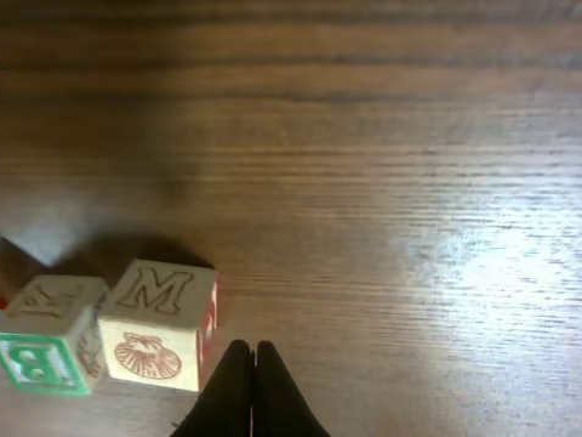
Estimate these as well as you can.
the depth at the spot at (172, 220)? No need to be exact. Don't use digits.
One hundred twenty-eight millimetres.
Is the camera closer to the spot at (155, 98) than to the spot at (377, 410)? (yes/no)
Yes.
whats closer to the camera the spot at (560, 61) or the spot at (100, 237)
The spot at (560, 61).
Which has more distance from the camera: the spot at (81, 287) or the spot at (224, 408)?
The spot at (81, 287).
